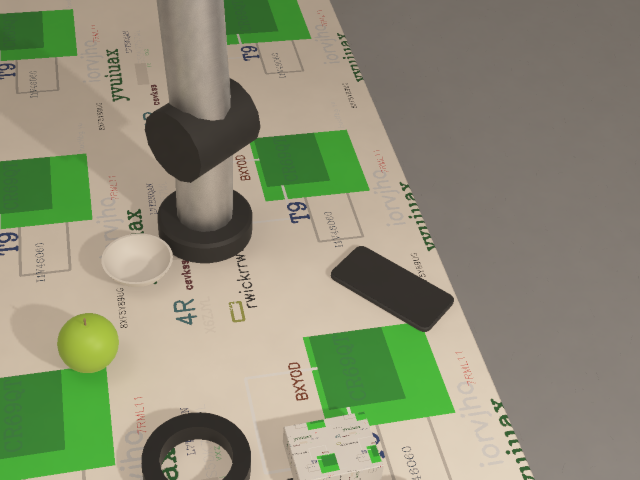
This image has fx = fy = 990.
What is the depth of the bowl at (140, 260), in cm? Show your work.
Physical size ≈ 8.5 cm
Opposite edges: (101, 260), (171, 260)
Apparent size = 171 - 101 = 70 px
Depth = focal length × physical size / apparent size = 990 × 8.5 / 70 = 120.2 cm
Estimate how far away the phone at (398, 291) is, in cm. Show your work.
Physical size ≈ 14.7 cm
Opposite edges: (343, 260), (441, 316)
Apparent size = √((441 - 343)² + (316 - 260)²) = 113 px
Depth = focal length × physical size / apparent size = 990 × 14.7 / 113 = 128.8 cm
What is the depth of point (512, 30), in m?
2.950
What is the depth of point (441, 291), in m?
1.238
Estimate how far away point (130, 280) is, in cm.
122.3
